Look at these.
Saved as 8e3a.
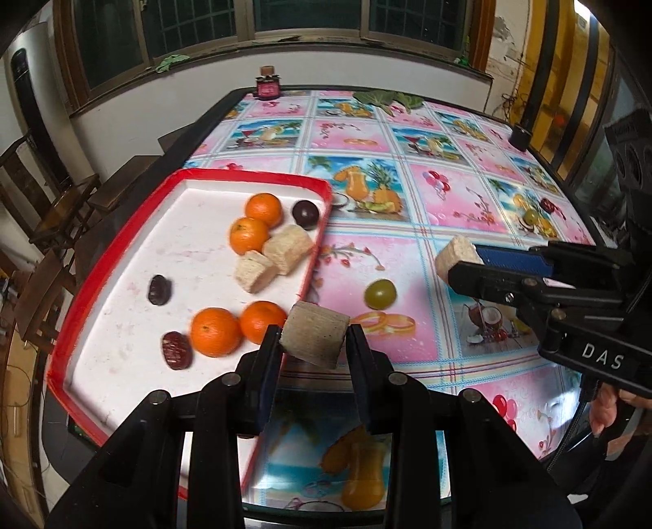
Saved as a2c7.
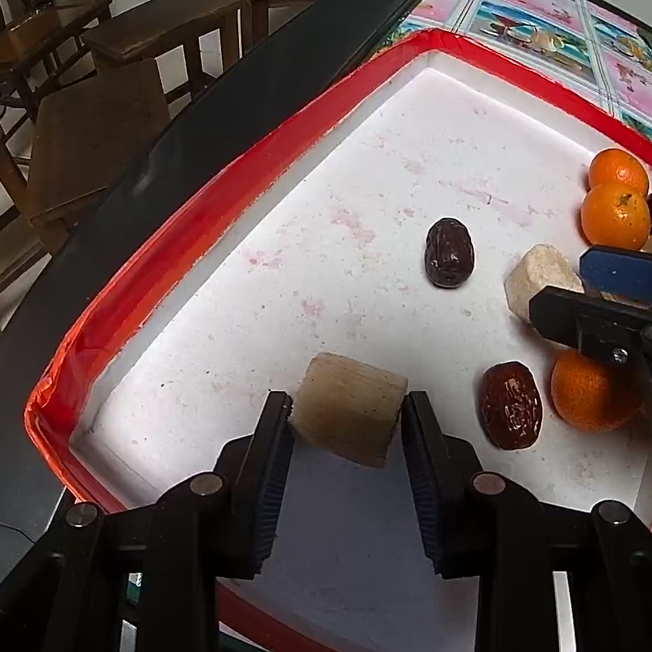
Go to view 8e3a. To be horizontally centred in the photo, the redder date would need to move right.
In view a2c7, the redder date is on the right.
